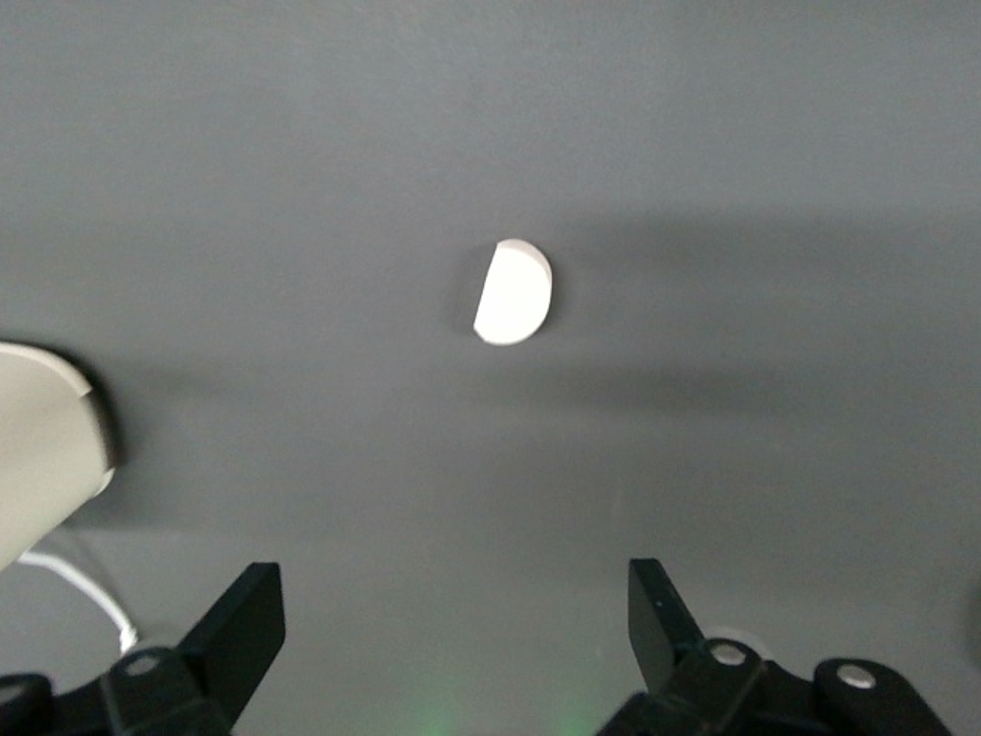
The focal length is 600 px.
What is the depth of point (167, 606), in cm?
56.2
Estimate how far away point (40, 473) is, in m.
0.404
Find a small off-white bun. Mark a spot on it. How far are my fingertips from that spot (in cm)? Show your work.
Where the fingertips would meet: at (458, 599), depth ≈ 16.4 cm
Small off-white bun: at (511, 292), depth ≈ 36.9 cm
Ahead = object depth - fingertip depth = 36.9 - 16.4 = 20.5 cm
Right of the fingertips ≈ 2.0 cm
Down from the fingertips ≈ -11.3 cm
Total distance = √(ahead² + right² + down²) = √(20.5² + 2.0² + (-11.3)²) = 23.5 cm
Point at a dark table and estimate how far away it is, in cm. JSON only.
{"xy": [738, 170], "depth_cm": 35.5}
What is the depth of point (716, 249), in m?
0.375
